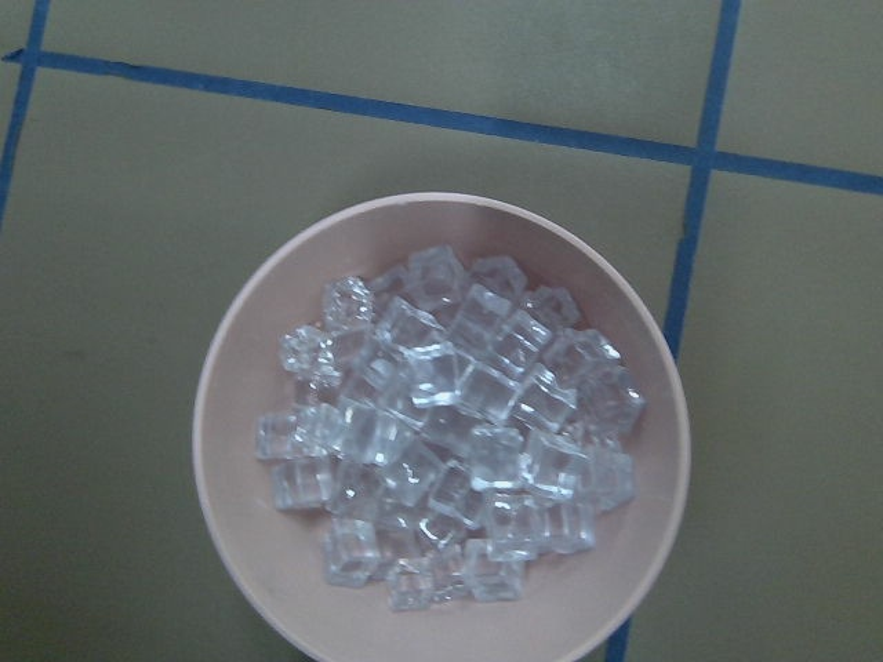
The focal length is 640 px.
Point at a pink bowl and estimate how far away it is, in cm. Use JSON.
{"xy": [581, 596], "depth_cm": 27.5}
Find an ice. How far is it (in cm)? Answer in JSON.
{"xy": [351, 541], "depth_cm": 30.5}
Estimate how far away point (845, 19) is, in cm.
33.9
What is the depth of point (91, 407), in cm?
37.7
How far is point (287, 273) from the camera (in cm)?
27.8
